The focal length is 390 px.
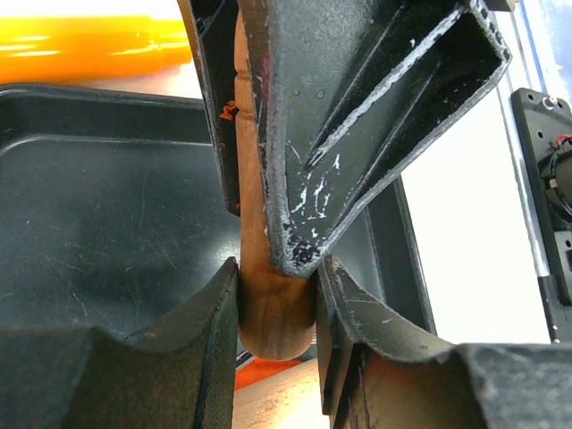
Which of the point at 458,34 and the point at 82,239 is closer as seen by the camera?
the point at 458,34

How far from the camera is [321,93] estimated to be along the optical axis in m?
0.09

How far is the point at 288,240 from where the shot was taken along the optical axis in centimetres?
10.5

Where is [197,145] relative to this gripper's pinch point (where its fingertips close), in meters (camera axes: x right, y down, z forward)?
(-0.051, -0.060, 0.078)

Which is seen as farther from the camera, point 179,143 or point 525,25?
point 525,25

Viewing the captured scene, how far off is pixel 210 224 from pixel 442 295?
6.52 inches

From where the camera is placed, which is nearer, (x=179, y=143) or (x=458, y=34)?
(x=458, y=34)

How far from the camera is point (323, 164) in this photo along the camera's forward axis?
0.326 feet

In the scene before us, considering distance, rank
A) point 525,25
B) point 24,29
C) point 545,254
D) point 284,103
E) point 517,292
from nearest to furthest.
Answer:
1. point 284,103
2. point 24,29
3. point 517,292
4. point 545,254
5. point 525,25

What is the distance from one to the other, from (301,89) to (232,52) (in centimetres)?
3.8

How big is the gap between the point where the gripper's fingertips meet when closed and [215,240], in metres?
0.07

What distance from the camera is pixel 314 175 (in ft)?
0.33

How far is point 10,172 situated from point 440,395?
0.700 feet

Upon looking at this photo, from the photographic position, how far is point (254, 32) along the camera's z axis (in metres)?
0.08

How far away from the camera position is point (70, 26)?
0.20 m

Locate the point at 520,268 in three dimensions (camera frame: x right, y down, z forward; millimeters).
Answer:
(184, 43, 303)

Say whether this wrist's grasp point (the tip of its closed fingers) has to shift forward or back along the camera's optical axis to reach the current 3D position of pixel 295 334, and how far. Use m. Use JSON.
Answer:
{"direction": "back", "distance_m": 0.018}

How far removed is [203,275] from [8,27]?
0.15 meters

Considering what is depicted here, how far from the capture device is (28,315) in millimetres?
171

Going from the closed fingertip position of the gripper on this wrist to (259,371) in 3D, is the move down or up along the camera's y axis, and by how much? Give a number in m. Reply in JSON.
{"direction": "down", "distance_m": 0.060}

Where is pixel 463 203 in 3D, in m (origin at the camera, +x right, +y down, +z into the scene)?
(0.137, -0.009, 0.299)

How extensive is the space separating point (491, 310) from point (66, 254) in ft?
0.90

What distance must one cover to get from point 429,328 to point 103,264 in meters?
0.19

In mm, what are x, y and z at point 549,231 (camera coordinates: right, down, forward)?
(217, 14, 316)

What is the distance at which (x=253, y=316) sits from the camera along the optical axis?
5.01 inches

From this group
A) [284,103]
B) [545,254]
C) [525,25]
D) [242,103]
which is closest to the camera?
[284,103]

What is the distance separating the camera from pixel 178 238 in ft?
0.68
